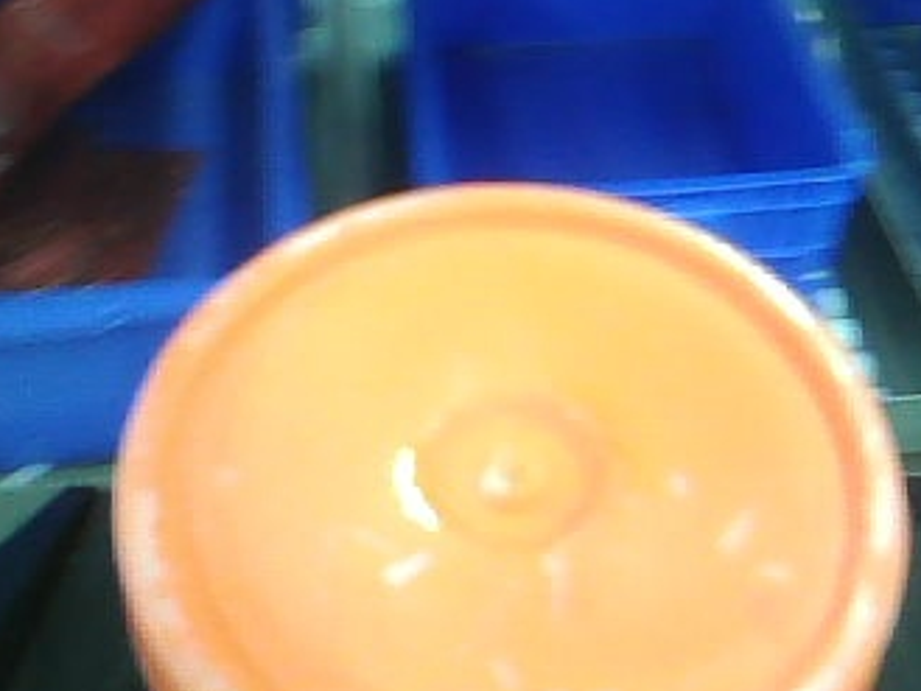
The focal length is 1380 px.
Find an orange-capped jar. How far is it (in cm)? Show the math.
Pixel: (510, 499)
Endpoints: (118, 548), (905, 548)
Size in the image = 905 − 118 = 787 px
True size ≈ 5.0 cm
Depth = focal length × true size ÷ size in the image = 1380 × 5.0 ÷ 787 = 8.8 cm
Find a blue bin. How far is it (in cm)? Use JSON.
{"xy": [18, 379], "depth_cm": 93.2}
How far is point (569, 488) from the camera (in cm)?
9.2
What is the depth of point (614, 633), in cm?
8.6
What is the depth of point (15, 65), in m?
1.115
